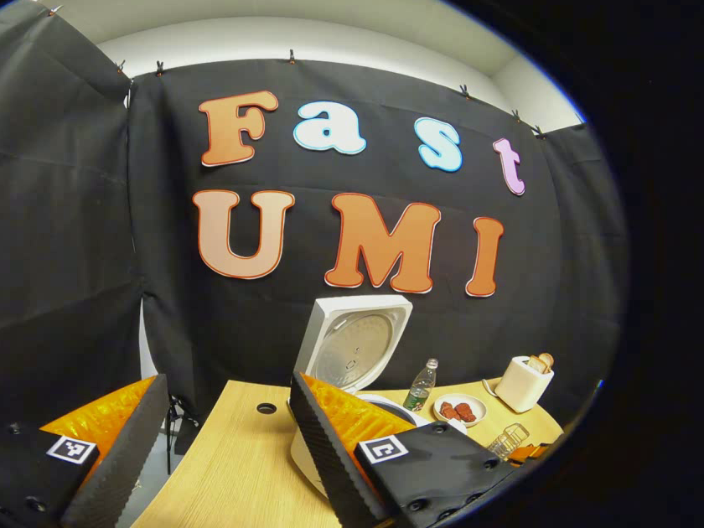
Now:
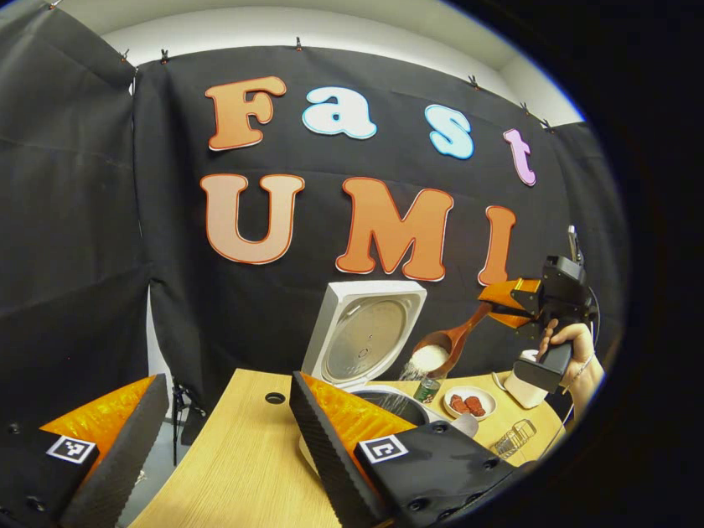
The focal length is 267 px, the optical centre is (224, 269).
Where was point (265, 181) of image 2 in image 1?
[256, 197]
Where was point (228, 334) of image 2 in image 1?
[219, 348]
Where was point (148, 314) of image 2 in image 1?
[141, 327]
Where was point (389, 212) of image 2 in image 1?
[377, 227]
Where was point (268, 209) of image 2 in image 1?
[259, 224]
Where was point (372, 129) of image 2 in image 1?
[362, 144]
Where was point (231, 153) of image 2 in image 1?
[223, 169]
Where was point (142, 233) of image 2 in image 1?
[135, 246]
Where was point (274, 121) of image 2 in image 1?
[266, 136]
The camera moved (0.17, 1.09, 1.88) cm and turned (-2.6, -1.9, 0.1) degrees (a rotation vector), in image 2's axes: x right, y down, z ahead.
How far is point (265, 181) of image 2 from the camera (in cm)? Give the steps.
Match in image 1: (256, 197)
Lens distortion: too large to triangulate
Depth ≈ 73.3 cm
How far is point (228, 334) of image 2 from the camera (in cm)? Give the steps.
Match in image 1: (219, 348)
Lens distortion: too large to triangulate
Depth ≈ 92.6 cm
